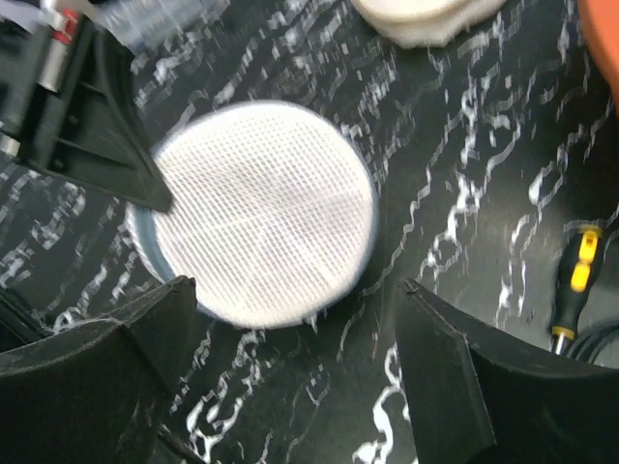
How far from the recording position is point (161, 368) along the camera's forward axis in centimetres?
11.3

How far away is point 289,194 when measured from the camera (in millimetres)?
285

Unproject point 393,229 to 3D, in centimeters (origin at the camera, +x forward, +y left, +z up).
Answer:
(38.7, -7.7, 0.2)

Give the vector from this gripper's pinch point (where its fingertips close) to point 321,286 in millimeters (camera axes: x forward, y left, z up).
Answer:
(134, -15, -18)

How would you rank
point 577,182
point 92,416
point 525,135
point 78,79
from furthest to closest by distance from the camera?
point 525,135 → point 577,182 → point 78,79 → point 92,416

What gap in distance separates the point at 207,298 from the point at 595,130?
358 mm

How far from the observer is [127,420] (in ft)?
0.306

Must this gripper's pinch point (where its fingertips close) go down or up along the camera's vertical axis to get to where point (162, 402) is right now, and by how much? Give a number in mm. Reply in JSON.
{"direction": "down", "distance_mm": 28}

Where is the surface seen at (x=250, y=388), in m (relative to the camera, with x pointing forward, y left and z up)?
(0.369, 0.053, -0.138)

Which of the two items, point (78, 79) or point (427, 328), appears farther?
point (78, 79)

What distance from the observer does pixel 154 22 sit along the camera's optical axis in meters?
0.586

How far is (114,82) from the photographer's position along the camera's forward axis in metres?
0.271

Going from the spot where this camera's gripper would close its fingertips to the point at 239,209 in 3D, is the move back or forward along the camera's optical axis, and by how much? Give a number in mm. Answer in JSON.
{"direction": "forward", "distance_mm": 135}

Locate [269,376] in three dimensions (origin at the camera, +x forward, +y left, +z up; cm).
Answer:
(36.8, 3.5, -12.7)

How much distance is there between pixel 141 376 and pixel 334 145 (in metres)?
0.217

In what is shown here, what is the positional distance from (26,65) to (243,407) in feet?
0.978

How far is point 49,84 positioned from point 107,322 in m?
0.215

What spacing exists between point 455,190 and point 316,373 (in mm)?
205

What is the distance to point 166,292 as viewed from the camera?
124 millimetres

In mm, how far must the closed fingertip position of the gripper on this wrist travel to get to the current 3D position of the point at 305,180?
147

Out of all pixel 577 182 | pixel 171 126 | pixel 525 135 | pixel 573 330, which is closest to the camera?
pixel 573 330

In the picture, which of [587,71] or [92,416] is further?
[587,71]

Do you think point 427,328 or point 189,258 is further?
point 189,258

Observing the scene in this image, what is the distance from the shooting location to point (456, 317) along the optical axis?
10.1cm

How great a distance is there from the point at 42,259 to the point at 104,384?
1.684 ft

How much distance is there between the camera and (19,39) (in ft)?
0.860

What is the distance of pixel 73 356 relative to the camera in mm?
77
